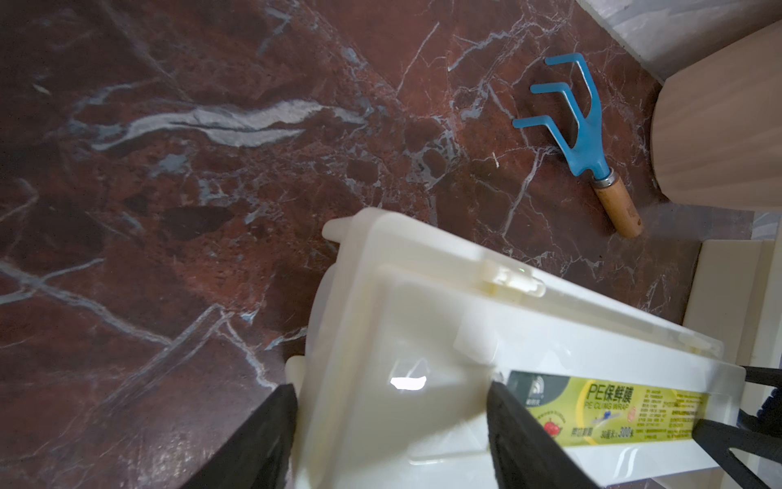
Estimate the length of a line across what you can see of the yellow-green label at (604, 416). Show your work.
Physical span: about 3.2 cm
Edges: (601, 445), (609, 381)
Span in the image = sqrt((609 - 601)^2 + (445 - 381)^2) = 64 px
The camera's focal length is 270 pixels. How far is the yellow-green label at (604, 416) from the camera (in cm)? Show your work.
Distance = focal length * physical span / span in the image = 270 * 3.2 / 64 = 13.5 cm
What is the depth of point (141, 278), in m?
0.12
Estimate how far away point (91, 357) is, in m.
0.12
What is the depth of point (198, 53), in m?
0.13
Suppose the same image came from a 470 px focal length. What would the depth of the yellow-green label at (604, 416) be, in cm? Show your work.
Distance = focal length * physical span / span in the image = 470 * 3.2 / 64 = 23.5 cm
